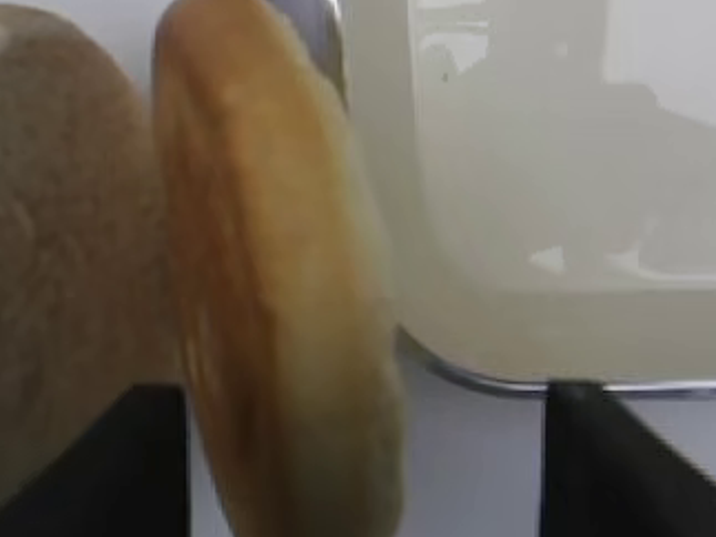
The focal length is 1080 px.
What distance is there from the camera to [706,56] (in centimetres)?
18.7

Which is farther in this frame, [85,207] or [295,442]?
[85,207]

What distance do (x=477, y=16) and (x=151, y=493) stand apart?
116 mm

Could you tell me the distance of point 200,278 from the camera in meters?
0.157

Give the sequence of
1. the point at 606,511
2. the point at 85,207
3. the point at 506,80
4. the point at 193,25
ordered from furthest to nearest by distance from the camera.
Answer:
the point at 506,80 → the point at 85,207 → the point at 193,25 → the point at 606,511

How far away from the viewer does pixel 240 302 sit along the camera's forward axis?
0.131m

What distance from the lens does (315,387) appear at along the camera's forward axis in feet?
0.406

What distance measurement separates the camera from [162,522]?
0.108m

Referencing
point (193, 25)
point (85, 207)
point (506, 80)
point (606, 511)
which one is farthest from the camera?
point (506, 80)

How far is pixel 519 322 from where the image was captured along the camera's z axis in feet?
0.644

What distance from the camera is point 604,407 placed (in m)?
0.109

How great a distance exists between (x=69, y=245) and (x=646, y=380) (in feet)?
0.314

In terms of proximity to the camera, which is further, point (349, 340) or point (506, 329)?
point (506, 329)

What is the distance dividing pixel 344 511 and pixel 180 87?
2.37 inches

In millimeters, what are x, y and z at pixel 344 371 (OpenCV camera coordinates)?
(-2, 12, 124)

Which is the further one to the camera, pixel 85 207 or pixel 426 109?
pixel 426 109

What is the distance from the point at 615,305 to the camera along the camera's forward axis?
0.649 feet

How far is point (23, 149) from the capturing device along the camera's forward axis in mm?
155

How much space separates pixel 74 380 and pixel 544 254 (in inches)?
3.40

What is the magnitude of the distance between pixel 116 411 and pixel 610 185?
0.375 ft

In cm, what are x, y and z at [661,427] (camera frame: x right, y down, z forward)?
(5.7, 3.0, 20.8)

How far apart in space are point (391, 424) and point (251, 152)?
36mm

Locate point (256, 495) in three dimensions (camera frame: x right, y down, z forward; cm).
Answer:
(-1.3, 3.0, 14.5)
